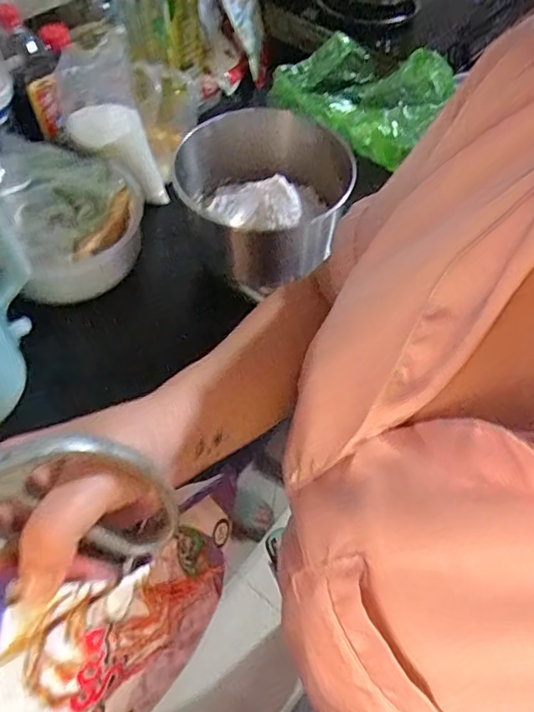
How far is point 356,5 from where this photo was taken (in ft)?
3.04

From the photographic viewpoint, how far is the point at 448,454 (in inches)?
9.01

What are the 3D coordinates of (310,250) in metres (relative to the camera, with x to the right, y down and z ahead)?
(0.053, -0.127, 0.661)

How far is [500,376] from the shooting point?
0.23 m

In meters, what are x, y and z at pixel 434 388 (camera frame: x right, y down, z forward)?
(0.078, 0.015, 0.256)

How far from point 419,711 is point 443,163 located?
0.819 feet

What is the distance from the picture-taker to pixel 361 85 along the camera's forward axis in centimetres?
93.3

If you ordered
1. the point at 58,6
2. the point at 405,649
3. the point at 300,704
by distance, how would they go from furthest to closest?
the point at 300,704 → the point at 58,6 → the point at 405,649

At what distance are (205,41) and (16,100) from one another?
1.179 ft

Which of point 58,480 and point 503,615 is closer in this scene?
point 503,615

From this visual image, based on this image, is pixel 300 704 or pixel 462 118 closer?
pixel 462 118

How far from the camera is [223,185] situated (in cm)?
75.9

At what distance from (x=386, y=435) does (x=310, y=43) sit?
1038 mm

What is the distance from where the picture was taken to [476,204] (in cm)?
24.9

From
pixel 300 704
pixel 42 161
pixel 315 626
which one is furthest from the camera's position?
pixel 300 704

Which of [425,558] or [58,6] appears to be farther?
[58,6]

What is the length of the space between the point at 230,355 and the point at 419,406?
0.14 metres

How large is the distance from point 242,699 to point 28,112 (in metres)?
1.17

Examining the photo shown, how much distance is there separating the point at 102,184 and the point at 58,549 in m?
0.64

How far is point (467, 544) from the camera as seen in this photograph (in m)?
0.21

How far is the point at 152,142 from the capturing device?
83.5cm

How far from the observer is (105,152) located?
29.71 inches

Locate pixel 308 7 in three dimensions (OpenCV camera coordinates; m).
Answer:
(0.079, -0.662, 1.042)
